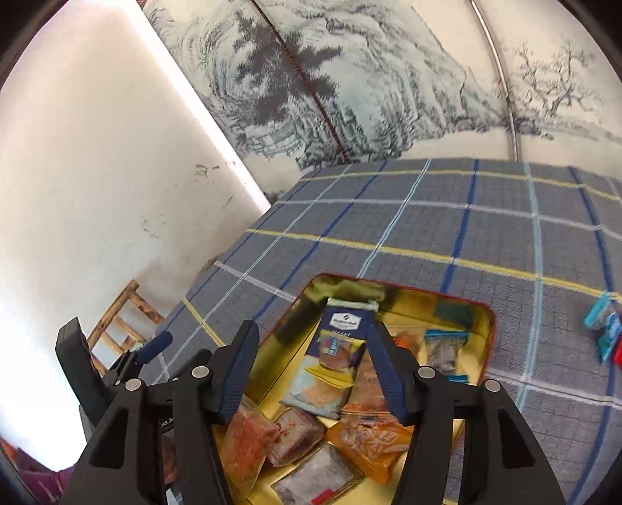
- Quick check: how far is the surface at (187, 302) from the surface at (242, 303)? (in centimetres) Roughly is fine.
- 17 cm.
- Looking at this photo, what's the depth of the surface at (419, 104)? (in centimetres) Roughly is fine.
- 44 cm.
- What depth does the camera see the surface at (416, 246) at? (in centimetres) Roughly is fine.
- 28 cm.
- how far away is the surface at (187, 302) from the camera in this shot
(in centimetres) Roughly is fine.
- 44 cm.
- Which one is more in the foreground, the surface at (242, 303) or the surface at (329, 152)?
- The surface at (242, 303).
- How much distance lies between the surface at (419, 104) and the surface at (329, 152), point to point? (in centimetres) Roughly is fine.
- 33 cm.
